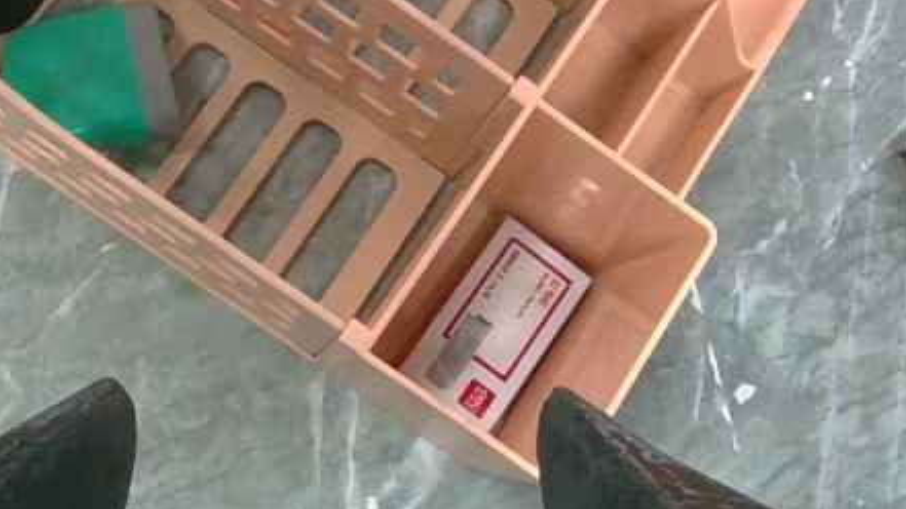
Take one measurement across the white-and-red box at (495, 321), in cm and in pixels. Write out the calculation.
Real size ≈ 3.7 cm
Opposite edges: (453, 293), (543, 354)
Size in the image = √((543 - 453)² + (354 - 293)²) = 109 px
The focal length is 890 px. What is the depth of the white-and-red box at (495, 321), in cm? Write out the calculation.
Depth = focal length × real size / size in the image = 890 × 3.7 / 109 = 30.2 cm
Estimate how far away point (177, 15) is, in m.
0.310
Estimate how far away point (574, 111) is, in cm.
32.0
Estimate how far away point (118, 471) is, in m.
0.140
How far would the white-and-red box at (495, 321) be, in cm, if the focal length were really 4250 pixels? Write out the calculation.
Depth = focal length × real size / size in the image = 4250 × 3.7 / 109 = 144.3 cm
